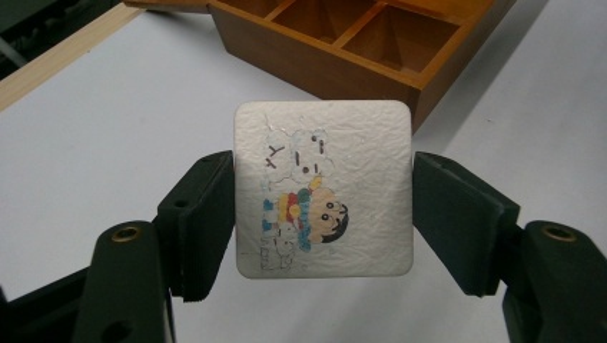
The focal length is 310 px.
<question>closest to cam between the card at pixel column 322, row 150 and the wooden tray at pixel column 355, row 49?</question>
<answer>card</answer>
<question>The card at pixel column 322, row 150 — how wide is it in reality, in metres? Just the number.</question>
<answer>0.051</answer>
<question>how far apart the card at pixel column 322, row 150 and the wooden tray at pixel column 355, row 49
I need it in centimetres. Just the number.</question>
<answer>15.4</answer>
